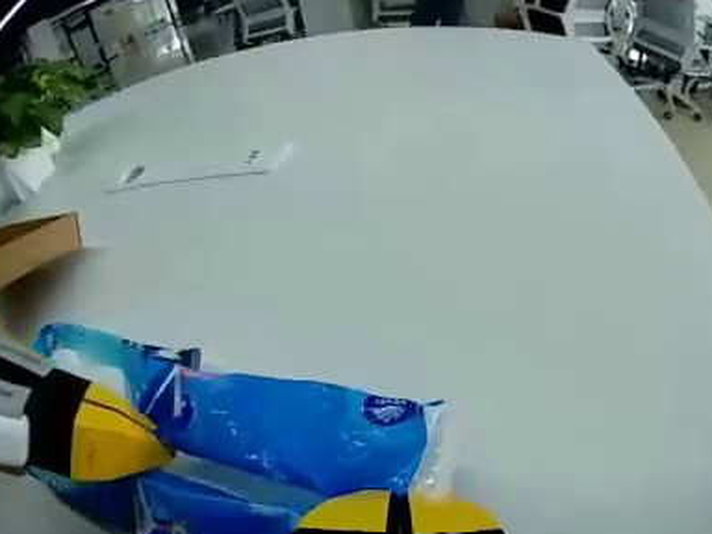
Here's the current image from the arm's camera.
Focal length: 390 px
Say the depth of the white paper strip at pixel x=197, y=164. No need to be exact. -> about 45cm
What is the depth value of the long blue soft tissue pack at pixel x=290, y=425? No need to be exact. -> about 12cm
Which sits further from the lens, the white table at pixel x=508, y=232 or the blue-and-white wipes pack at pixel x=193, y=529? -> the white table
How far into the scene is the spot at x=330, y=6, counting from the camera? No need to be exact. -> about 250cm
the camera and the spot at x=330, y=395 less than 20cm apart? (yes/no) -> yes
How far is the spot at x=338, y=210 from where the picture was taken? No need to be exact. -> about 32cm
